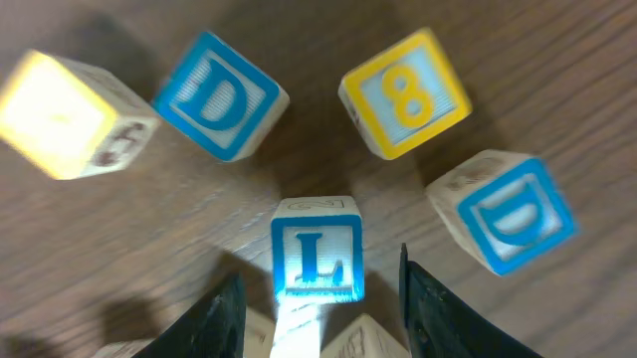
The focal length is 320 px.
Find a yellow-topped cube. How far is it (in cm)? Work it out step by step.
Pixel: (401, 92)
Opposite edges: (379, 55), (429, 138)
Span in the image = √((429 − 379)² + (138 − 55)²) = 97 px
Physical span ≈ 3.0 cm
Distance from the camera = focal length × physical span ÷ span in the image = 320 × 3.0 ÷ 97 = 9.9 cm
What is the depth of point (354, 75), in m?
0.098
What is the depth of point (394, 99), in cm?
9.9
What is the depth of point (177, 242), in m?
0.139
